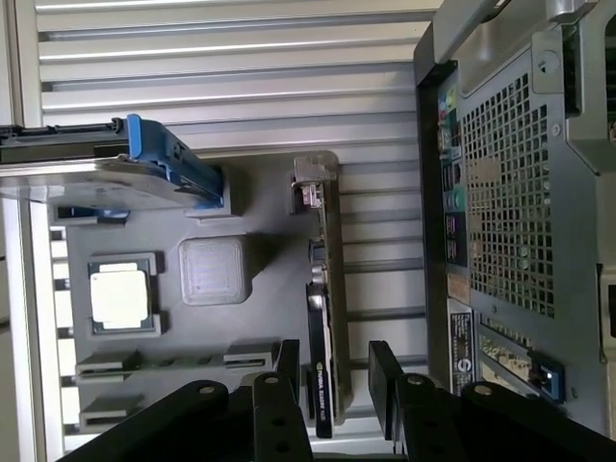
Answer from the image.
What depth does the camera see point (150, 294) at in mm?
290
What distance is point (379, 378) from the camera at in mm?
132
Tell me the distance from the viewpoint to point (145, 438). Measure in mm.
83
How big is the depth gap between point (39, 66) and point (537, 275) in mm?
132
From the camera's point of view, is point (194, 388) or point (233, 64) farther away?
point (233, 64)
